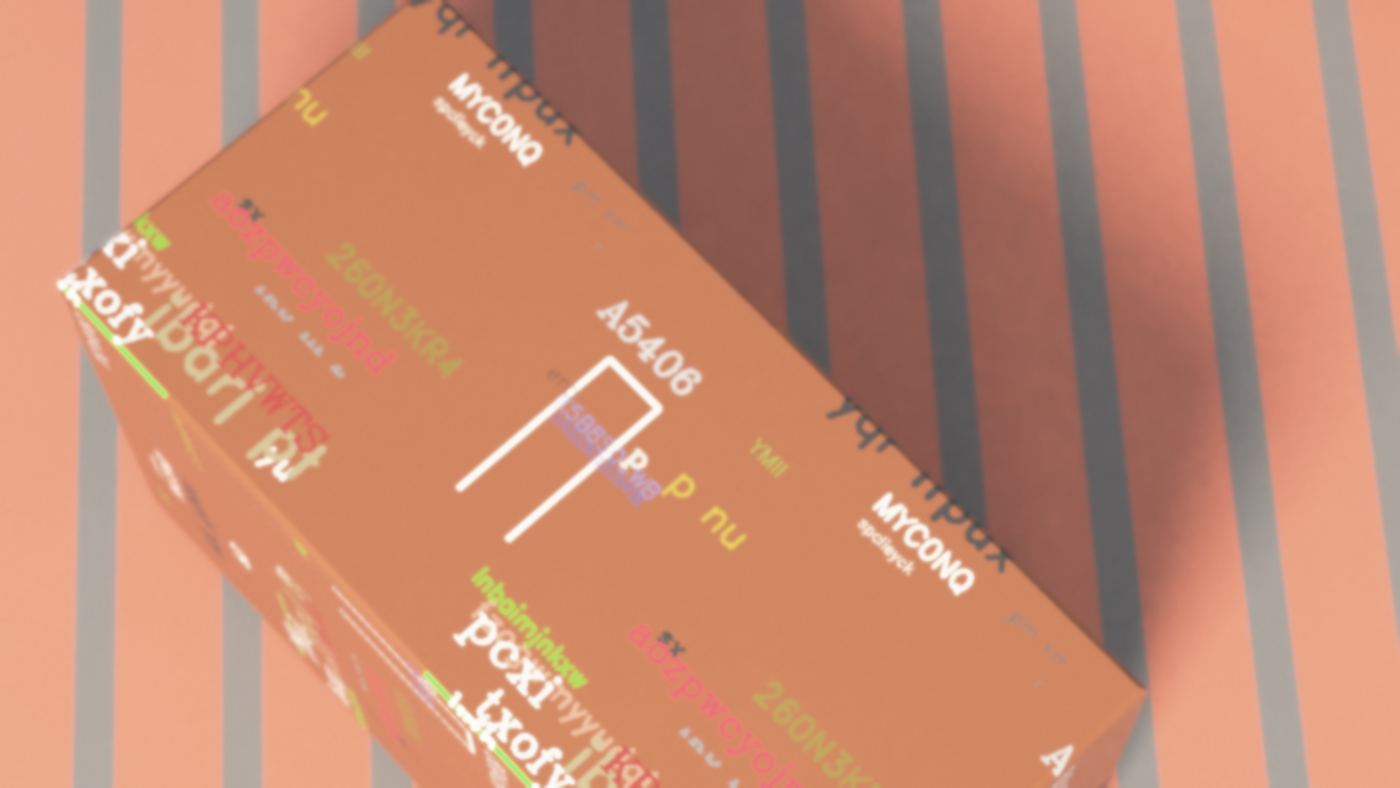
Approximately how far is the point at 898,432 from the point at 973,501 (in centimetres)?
1.4

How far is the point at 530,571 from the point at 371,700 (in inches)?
2.11

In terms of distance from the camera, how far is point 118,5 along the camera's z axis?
47.6 centimetres

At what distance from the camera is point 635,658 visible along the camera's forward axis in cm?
36.2

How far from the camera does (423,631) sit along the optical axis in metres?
0.363

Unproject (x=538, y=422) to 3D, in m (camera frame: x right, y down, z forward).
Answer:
(-0.018, 0.003, 0.372)

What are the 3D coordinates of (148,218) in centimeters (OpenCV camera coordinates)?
(-6.3, -2.0, 38.1)

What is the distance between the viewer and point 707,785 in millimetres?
357

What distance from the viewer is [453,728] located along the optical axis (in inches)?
14.60

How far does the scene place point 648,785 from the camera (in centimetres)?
35.7

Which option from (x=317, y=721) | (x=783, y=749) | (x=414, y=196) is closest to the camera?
(x=783, y=749)

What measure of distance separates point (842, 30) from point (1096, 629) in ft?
0.312

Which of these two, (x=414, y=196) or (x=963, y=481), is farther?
(x=963, y=481)

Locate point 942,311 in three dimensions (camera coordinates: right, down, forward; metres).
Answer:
(0.033, -0.011, 0.458)

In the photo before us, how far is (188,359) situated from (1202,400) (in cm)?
14.8

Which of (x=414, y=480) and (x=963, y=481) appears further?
(x=963, y=481)

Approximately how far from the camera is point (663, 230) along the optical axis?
381 mm

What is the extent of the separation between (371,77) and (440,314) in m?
0.031

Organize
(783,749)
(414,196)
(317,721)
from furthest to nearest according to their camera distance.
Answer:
(317,721), (414,196), (783,749)

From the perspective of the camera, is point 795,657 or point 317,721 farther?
point 317,721

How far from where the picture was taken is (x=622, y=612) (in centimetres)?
36.4

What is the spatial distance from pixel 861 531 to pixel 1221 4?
0.464 ft

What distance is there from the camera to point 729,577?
1.198 feet
